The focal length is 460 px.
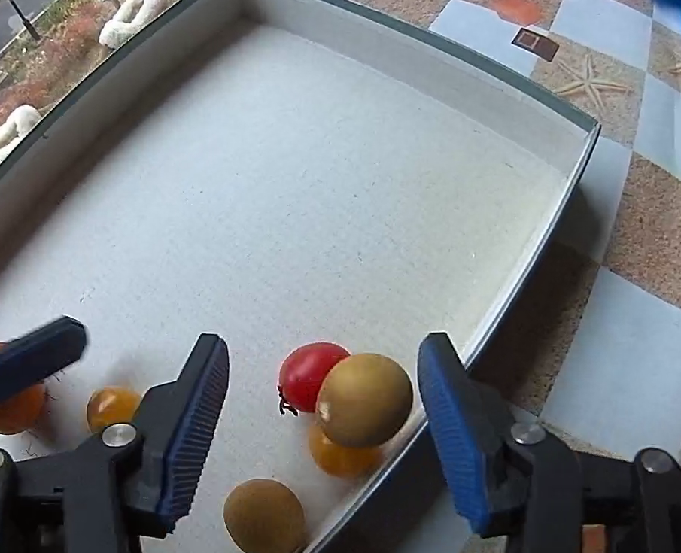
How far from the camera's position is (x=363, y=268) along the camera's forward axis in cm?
17.3

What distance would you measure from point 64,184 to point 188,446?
0.180m

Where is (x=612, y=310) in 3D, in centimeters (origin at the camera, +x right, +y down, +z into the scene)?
(10.6, 1.5, 15.8)

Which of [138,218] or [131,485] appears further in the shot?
[138,218]

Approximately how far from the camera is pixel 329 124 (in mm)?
200

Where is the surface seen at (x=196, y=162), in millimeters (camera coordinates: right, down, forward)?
(-66, -51, 198)

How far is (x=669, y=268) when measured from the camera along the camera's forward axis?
161 mm

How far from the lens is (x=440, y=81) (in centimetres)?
19.0

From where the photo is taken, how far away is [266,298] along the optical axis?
171 mm

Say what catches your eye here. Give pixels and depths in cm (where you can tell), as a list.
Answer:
- yellow tomato (340, 456): 13.4 cm
- red tomato (305, 372): 14.0 cm
- brown-green fruit (365, 399): 12.1 cm
- shallow white box (566, 180)
- small yellow fruit (110, 407): 14.0 cm

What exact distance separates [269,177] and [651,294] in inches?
6.64

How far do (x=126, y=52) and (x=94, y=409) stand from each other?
0.169 metres

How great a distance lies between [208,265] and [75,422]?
8.6cm

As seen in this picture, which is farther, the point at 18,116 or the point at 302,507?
the point at 18,116

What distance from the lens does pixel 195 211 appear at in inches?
7.42

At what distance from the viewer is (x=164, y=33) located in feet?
0.673

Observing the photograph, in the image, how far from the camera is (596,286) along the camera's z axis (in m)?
0.163

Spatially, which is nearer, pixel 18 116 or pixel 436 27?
pixel 436 27
